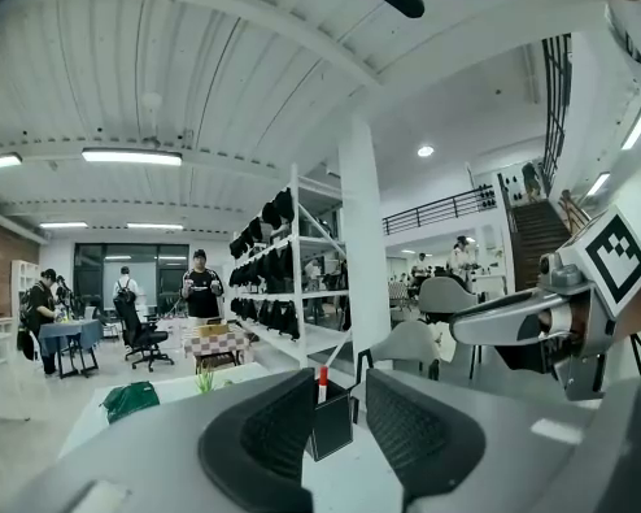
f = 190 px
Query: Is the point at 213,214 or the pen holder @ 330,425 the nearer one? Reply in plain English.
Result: That's the pen holder @ 330,425.
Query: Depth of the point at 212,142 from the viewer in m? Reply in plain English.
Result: Roughly 2.14 m.
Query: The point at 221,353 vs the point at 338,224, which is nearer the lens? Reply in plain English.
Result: The point at 221,353, by the look of it.
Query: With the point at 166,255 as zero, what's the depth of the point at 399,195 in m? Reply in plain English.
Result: About 3.30 m.
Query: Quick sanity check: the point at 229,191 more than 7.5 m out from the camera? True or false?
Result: false
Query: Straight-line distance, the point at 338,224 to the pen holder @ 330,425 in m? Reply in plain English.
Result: Close to 7.11 m.
